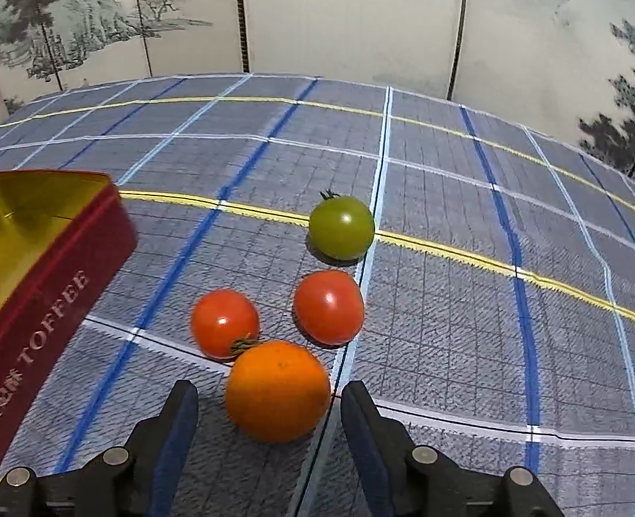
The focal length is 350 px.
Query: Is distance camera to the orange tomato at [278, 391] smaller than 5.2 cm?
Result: no
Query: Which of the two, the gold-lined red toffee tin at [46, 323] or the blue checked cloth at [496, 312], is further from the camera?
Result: the blue checked cloth
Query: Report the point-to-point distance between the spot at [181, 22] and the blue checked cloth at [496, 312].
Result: 104.8 cm
